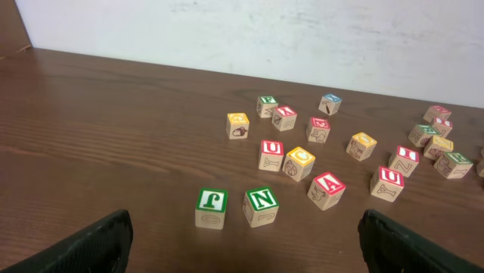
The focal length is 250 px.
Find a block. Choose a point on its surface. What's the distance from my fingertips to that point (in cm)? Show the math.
Where the fingertips would meet: at (241, 224), depth ≈ 9.5 cm
Block: at (261, 205), depth ≈ 25.9 cm
Ahead = object depth − fingertip depth = 25.9 − 9.5 = 16.4 cm
Right of the fingertips ≈ 1.9 cm
Down from the fingertips ≈ 3.8 cm
Straight-line distance = √(ahead² + right² + down²) = √(16.4² + 1.9² + 3.8²) = 16.9 cm
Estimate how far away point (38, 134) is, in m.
0.350
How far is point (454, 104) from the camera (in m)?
0.618
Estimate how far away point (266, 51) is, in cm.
57.6
